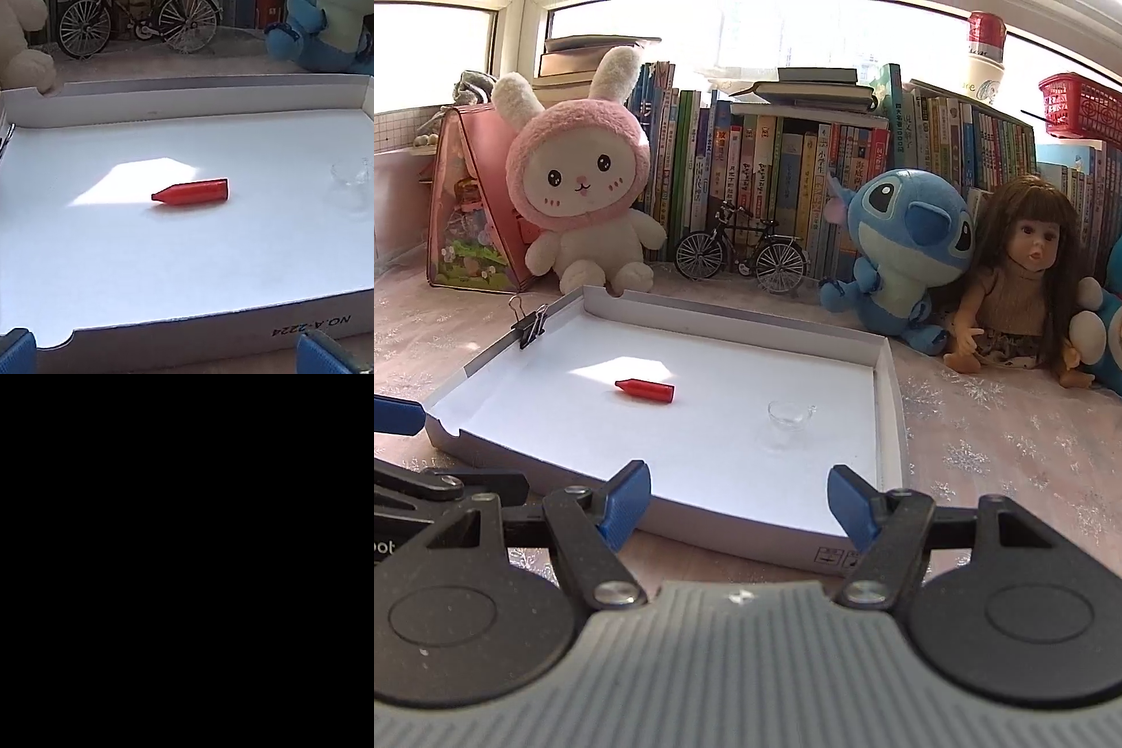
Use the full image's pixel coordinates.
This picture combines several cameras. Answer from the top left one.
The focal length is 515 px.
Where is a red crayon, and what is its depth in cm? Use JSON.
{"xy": [192, 193], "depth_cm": 29.9}
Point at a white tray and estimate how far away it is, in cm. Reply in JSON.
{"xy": [173, 337], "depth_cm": 19.8}
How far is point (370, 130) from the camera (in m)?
0.386
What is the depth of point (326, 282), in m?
0.257
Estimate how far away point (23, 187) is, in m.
0.309
